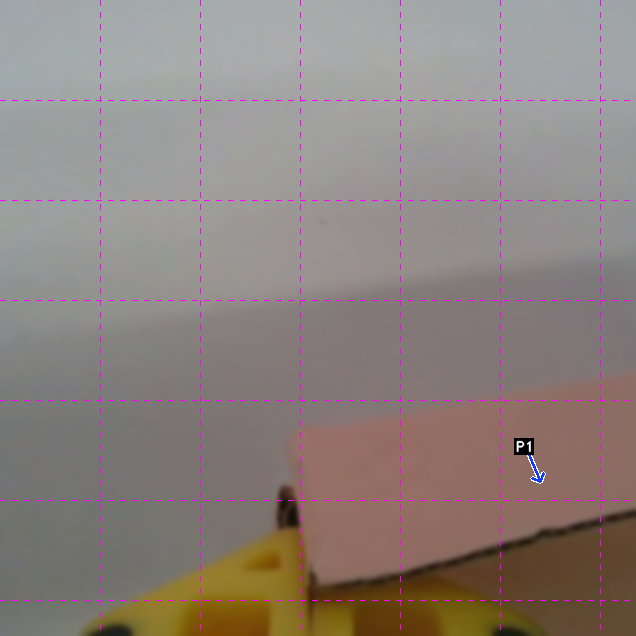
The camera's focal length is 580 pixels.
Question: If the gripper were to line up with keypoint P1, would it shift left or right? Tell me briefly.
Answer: The answer is right.

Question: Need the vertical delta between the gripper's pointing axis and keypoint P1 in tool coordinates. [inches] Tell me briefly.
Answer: You need 0.9 in up.

